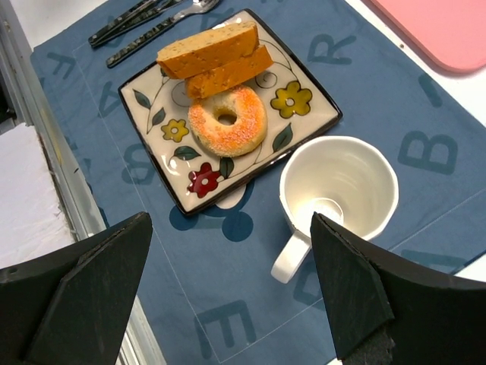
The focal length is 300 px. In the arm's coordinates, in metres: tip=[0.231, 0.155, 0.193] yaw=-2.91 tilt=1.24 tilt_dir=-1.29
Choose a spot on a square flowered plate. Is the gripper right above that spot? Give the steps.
Square flowered plate: pixel (198, 178)
Going straight down, the gripper lands at: (260, 260)
Error right in the picture ≈ -0.069 m
Error up in the picture ≈ 0.090 m
Picture right, in the arm's axes = (cos(yaw), sin(yaw)) = (cos(-2.91), sin(-2.91)) = (-0.973, -0.230)
Picture up, in the arm's axes = (-sin(yaw), cos(yaw)) = (0.230, -0.973)
Move = error right × picture right + error up × picture up = -0.069 × (-0.973, -0.230) + 0.090 × (0.230, -0.973) = (0.088, -0.072) m
Target = tip + move = (0.231, 0.155) + (0.088, -0.072) = (0.319, 0.083) m
Length of the move = √(0.088² + (-0.072)²) = 0.114 m
Lined up (within 0.02 m)? 0.114 ≥ 0.02, so no
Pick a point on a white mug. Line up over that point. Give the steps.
White mug: pixel (339, 178)
Going straight down, the gripper lands at: (260, 260)
Error right in the picture ≈ 0.078 m
Error up in the picture ≈ 0.064 m
Picture right, in the arm's axes = (cos(yaw), sin(yaw)) = (cos(-2.91), sin(-2.91)) = (-0.973, -0.230)
Picture up, in the arm's axes = (-sin(yaw), cos(yaw)) = (0.230, -0.973)
Move = error right × picture right + error up × picture up = 0.078 × (-0.973, -0.230) + 0.064 × (0.230, -0.973) = (-0.061, -0.080) m
Target = tip + move = (0.231, 0.155) + (-0.061, -0.080) = (0.170, 0.075) m
Length of the move = √((-0.061)² + (-0.080)²) = 0.101 m
Lined up before the move (within 0.02 m)? 0.101 ≥ 0.02, so no
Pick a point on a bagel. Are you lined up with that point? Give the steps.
Bagel: pixel (235, 140)
Going straight down, the gripper lands at: (260, 260)
Error right in the picture ≈ -0.022 m
Error up in the picture ≈ 0.120 m
Picture right, in the arm's axes = (cos(yaw), sin(yaw)) = (cos(-2.91), sin(-2.91)) = (-0.973, -0.230)
Picture up, in the arm's axes = (-sin(yaw), cos(yaw)) = (0.230, -0.973)
Move = error right × picture right + error up × picture up = -0.022 × (-0.973, -0.230) + 0.120 × (0.230, -0.973) = (0.049, -0.112) m
Target = tip + move = (0.231, 0.155) + (0.049, -0.112) = (0.280, 0.043) m
Length of the move = √(0.049² + (-0.112)²) = 0.122 m
Lined up (within 0.02 m)? 0.122 ≥ 0.02, so no
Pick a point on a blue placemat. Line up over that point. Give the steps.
Blue placemat: pixel (216, 308)
Going straight down, the gripper lands at: (260, 260)
Error right in the picture ≈ -0.046 m
Error up in the picture ≈ -0.048 m
Picture right, in the arm's axes = (cos(yaw), sin(yaw)) = (cos(-2.91), sin(-2.91)) = (-0.973, -0.230)
Picture up, in the arm's axes = (-sin(yaw), cos(yaw)) = (0.230, -0.973)
Move = error right × picture right + error up × picture up = -0.046 × (-0.973, -0.230) + (-0.048) × (0.230, -0.973) = (0.034, 0.057) m
Target = tip + move = (0.231, 0.155) + (0.034, 0.057) = (0.265, 0.212) m
Length of the move = √(0.034² + 0.057²) = 0.066 m
Lined up before the move (within 0.02 m)? 0.066 ≥ 0.02, so no
